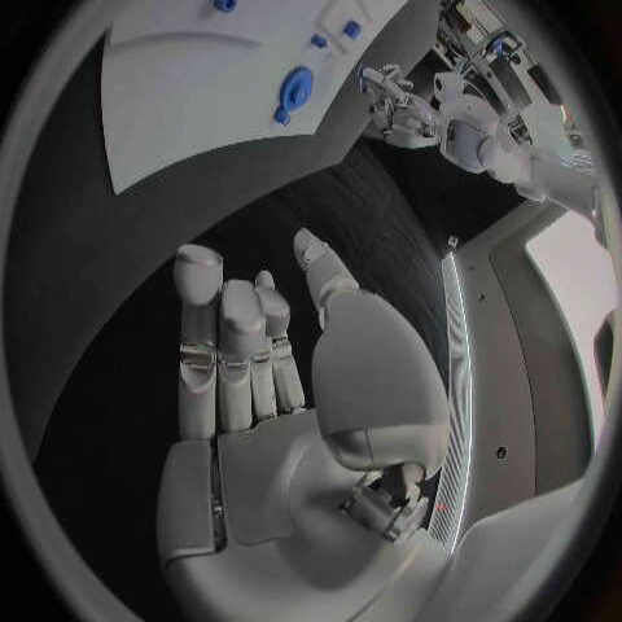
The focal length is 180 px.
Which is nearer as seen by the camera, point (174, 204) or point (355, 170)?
point (174, 204)

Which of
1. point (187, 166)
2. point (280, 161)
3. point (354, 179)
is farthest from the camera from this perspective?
point (354, 179)

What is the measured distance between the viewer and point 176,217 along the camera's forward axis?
0.639 feet

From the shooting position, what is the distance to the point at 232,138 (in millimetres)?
175

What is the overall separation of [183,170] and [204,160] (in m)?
0.030

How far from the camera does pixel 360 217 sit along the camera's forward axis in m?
1.494

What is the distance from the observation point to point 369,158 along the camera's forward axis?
2.008 m

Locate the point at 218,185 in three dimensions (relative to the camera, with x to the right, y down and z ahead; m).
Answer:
(-0.140, -0.159, 0.231)

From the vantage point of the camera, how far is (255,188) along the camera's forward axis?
341 millimetres

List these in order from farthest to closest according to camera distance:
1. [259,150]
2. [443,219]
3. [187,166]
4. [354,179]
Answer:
[443,219], [354,179], [259,150], [187,166]

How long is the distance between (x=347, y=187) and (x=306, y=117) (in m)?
1.479

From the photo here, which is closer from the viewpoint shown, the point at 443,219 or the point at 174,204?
the point at 174,204

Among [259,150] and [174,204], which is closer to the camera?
[174,204]

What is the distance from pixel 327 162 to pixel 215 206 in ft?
1.695

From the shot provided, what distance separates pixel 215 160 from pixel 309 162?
37.0 centimetres

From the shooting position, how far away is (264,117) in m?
0.188

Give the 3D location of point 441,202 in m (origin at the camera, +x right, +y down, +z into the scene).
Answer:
(2.433, -1.547, 2.349)

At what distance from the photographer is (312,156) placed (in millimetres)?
446

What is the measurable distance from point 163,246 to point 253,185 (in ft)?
0.675

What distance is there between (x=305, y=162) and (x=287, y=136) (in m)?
0.188

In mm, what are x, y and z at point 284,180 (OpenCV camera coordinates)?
(-58, -283, 424)

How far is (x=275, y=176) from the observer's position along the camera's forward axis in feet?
1.216

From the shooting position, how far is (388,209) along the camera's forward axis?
6.116 feet
